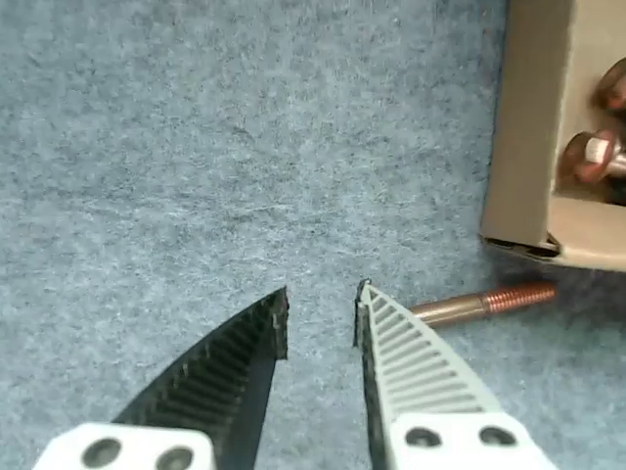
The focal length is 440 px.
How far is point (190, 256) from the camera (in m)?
0.18
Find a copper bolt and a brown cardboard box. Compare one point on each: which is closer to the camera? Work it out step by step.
Copper bolt: at (594, 156), depth ≈ 15.2 cm
Brown cardboard box: at (561, 44), depth ≈ 12.1 cm
Comparison: 12.1 < 15.2
Closer: brown cardboard box
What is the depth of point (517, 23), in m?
0.15
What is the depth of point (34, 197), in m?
0.18
